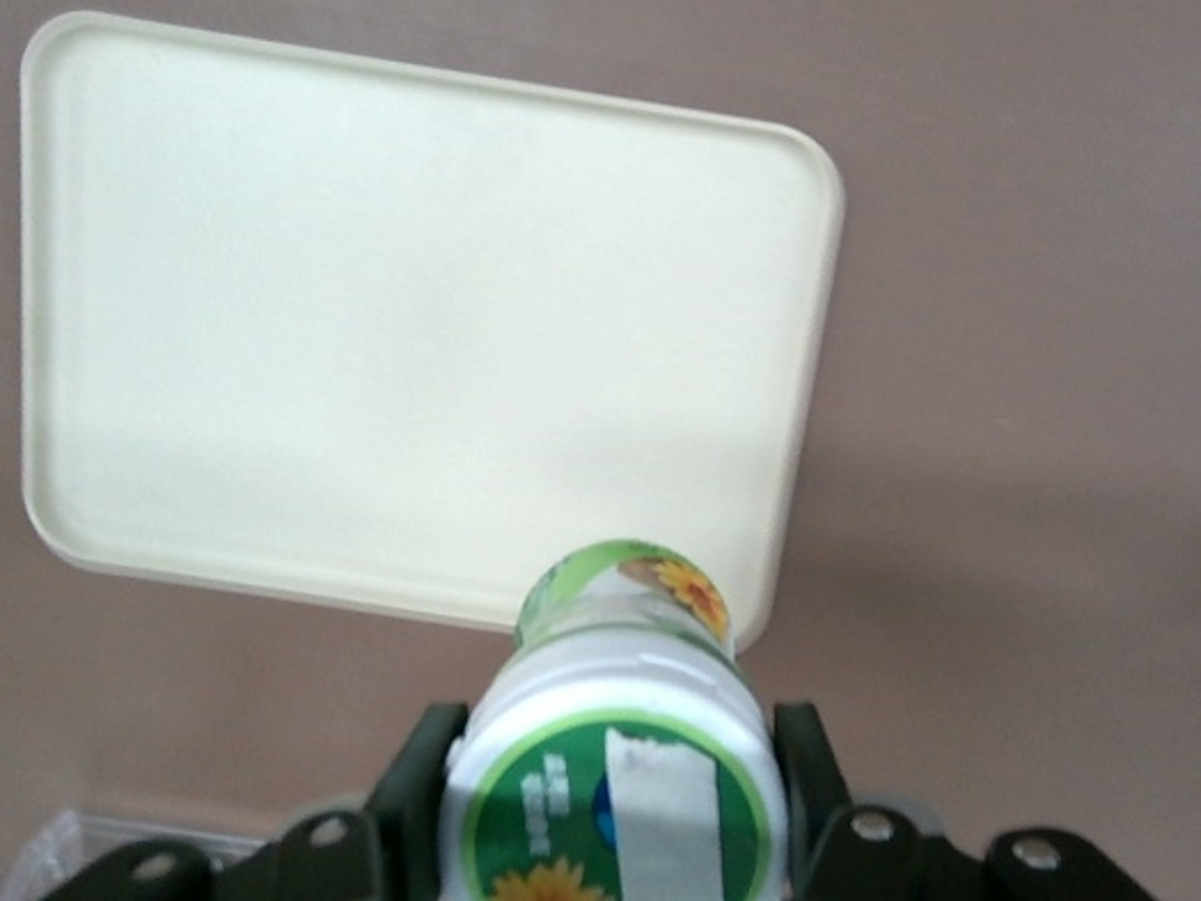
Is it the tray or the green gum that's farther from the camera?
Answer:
The tray
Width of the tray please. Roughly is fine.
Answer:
11 in
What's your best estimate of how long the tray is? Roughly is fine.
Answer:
15 in
